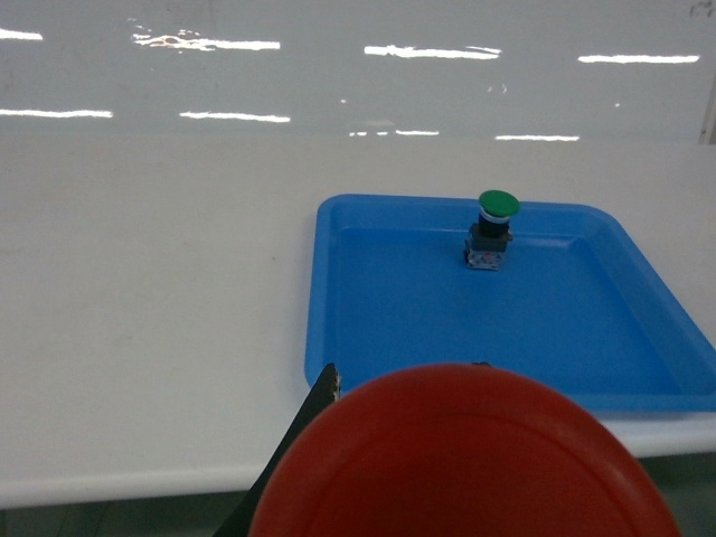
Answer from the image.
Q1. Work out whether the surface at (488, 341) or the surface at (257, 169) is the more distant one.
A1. surface at (257, 169)

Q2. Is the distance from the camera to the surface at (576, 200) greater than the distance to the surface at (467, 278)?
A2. Yes.

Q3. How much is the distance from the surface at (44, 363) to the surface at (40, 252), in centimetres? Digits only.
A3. 14.7

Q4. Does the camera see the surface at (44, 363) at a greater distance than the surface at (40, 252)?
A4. No.

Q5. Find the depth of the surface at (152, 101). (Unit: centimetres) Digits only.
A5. 63.2

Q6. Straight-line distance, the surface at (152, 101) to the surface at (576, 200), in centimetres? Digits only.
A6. 58.8

